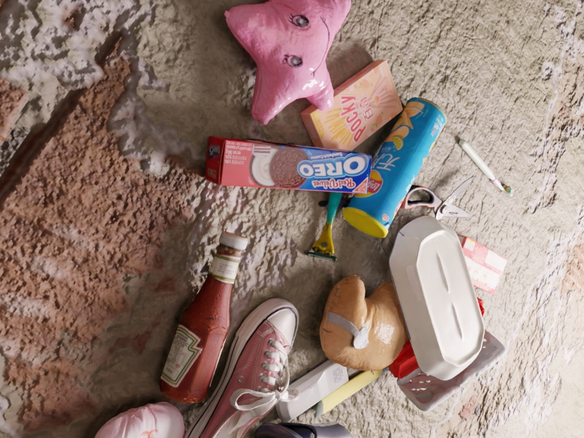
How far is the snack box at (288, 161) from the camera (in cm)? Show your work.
Edge pixels: (205, 159), (369, 175)
Actual size across the line of sight ≈ 20.8 cm
Size in the image = √((369 - 205)² + (175 - 159)²) = 165 px
Focal length ≈ 610 px
Depth = focal length × actual size / size in the image = 610 × 20.8 / 165 = 76.9 cm
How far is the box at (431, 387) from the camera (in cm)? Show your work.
Edge pixels: (405, 396), (490, 333)
Actual size across the line of sight ≈ 17.8 cm
Size in the image = √((490 - 405)² + (396 - 333)²) = 106 px
Depth = focal length × actual size / size in the image = 610 × 17.8 / 106 = 102.4 cm
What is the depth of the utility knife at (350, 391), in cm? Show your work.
Edge pixels: (315, 415), (380, 370)
Actual size across the line of sight ≈ 12.8 cm
Size in the image = √((380 - 315)² + (415 - 370)²) = 79 px
Depth = focal length × actual size / size in the image = 610 × 12.8 / 79 = 98.8 cm
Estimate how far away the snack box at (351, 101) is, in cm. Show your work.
Edge pixels: (312, 142), (394, 84)
Actual size across the line of sight ≈ 14.3 cm
Size in the image = √((394 - 312)² + (142 - 84)²) = 100 px
Depth = focal length × actual size / size in the image = 610 × 14.3 / 100 = 87.2 cm
